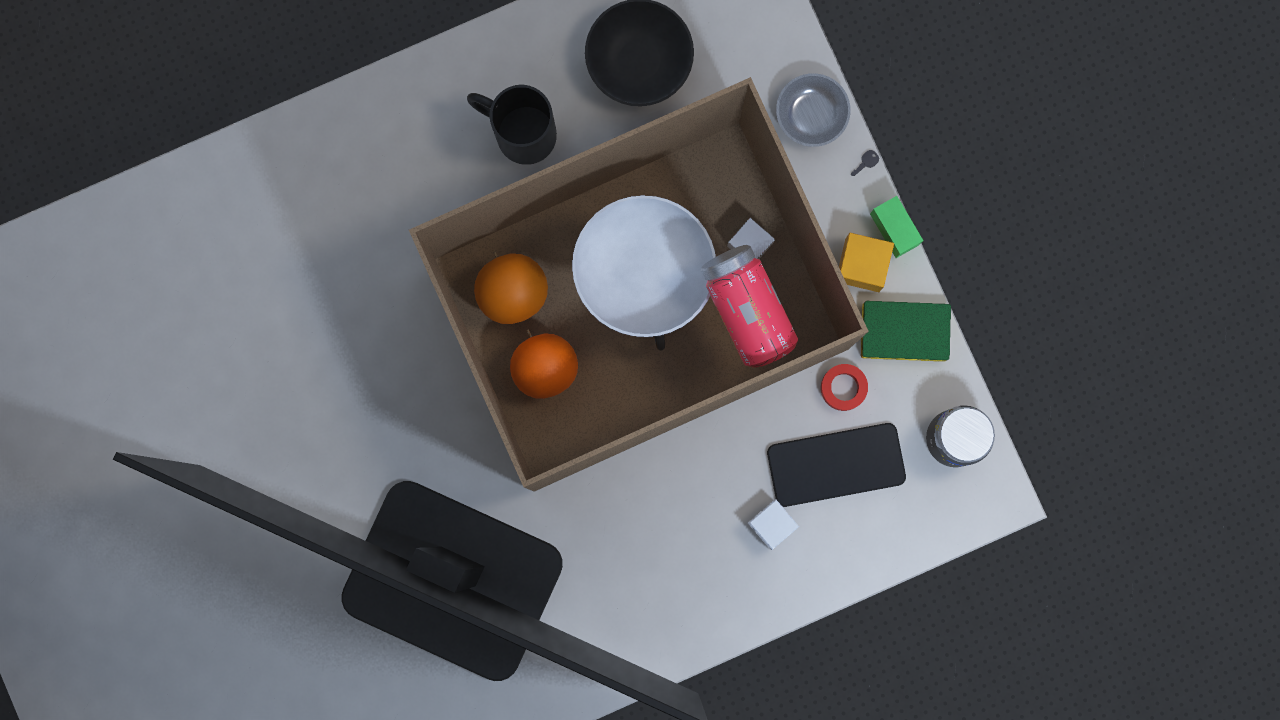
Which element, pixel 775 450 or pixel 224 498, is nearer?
pixel 224 498

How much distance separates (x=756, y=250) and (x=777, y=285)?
0.059 m

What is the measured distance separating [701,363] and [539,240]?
23.7cm

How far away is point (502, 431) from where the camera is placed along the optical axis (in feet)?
7.274

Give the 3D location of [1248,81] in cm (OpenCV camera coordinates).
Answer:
(95.7, -43.8, 330.6)

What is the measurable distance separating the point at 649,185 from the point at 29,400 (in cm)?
76.3

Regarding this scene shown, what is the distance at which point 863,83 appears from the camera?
130.16 inches

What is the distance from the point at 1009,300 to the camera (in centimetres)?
327.7

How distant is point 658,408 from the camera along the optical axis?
243.6 centimetres

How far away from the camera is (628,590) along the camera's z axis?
242.2 cm

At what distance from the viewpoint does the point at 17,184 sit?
3295mm

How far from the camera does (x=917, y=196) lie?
329.1cm

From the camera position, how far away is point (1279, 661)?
3.231 m

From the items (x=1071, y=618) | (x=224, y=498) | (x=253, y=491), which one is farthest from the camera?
(x=1071, y=618)

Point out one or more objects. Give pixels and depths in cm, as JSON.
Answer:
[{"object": "jar", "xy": [749, 307], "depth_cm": 223.9}, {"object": "phone", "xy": [836, 464], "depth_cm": 242.5}]

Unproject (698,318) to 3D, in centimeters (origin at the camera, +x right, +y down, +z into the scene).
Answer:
(6.8, -4.8, 244.5)

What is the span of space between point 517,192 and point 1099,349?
1320mm
